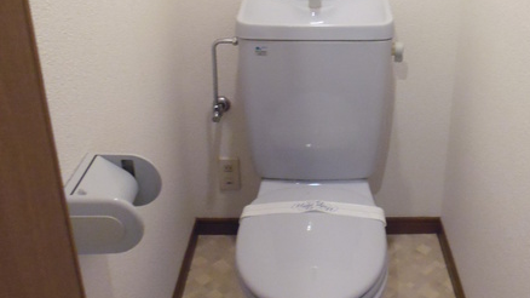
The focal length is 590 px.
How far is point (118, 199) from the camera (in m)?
0.972
